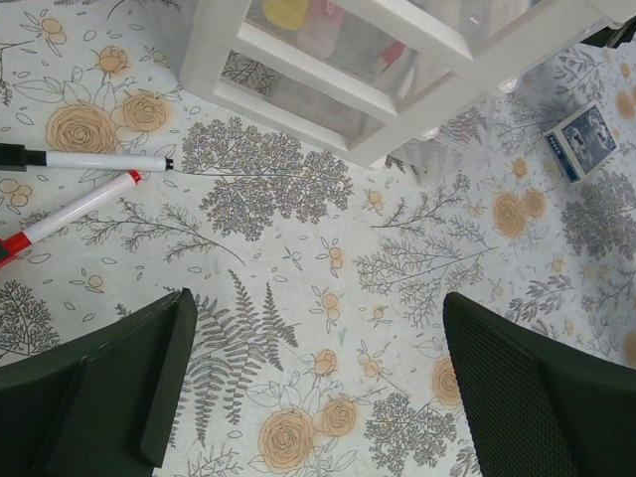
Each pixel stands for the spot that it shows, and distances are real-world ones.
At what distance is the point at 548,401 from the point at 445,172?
331 millimetres

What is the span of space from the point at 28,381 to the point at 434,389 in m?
0.323

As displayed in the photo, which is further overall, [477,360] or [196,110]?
[196,110]

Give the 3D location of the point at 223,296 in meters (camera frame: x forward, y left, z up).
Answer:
(0.286, 0.063, -0.039)

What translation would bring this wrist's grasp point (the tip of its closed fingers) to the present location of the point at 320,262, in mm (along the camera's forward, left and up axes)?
(171, -2, 2)

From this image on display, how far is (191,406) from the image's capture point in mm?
265

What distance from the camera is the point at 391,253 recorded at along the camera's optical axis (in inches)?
13.70

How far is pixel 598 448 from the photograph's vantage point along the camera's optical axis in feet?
0.211

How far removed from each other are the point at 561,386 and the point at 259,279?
23.9 cm

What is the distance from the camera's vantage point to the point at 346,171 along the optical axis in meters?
0.345

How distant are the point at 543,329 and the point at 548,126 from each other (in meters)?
0.221

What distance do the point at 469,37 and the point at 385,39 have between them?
0.049 m

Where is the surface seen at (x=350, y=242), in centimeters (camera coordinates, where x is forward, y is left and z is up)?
(33.4, -2.5, -0.4)

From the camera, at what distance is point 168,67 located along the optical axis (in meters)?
0.298

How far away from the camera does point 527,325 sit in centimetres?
39.8

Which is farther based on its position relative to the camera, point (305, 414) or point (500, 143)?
point (500, 143)

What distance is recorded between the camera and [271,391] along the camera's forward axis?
0.945 ft

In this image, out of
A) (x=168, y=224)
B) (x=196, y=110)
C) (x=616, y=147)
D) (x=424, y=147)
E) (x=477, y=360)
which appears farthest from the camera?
(x=616, y=147)

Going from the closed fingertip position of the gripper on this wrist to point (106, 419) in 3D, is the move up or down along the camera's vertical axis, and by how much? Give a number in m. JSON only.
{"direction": "down", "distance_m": 0.017}

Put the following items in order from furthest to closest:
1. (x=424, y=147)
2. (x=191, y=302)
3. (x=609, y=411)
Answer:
1. (x=424, y=147)
2. (x=191, y=302)
3. (x=609, y=411)

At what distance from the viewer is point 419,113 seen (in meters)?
0.269

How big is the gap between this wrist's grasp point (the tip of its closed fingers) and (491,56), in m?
0.155

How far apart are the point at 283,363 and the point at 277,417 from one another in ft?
0.118

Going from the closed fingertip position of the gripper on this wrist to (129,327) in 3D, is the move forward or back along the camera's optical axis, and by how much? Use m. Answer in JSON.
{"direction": "back", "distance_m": 0.044}

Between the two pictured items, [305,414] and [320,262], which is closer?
[305,414]

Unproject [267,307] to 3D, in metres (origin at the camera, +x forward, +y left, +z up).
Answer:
(0.297, 0.035, -0.048)

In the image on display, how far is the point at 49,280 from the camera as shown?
24.6 cm
